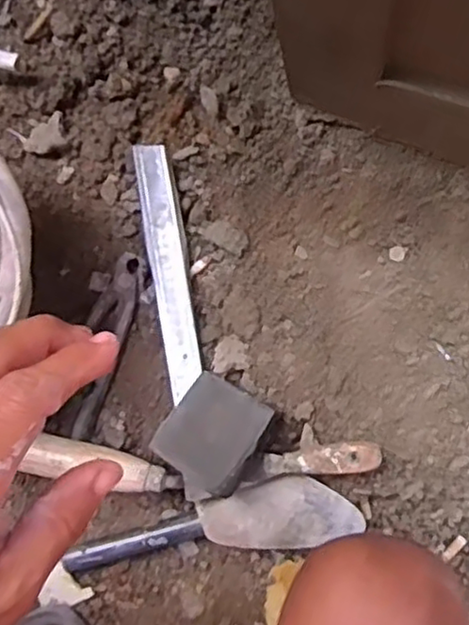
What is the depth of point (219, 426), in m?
0.56
